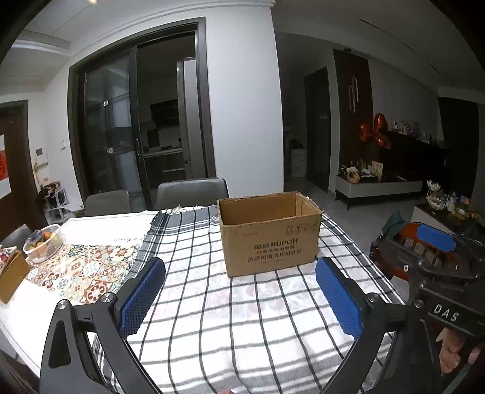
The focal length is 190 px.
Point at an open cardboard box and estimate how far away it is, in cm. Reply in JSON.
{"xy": [270, 233], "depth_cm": 39.1}
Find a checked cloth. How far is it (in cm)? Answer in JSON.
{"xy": [212, 318], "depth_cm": 32.5}
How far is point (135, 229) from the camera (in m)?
0.69
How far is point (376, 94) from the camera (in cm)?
191.6
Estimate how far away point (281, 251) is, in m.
0.42
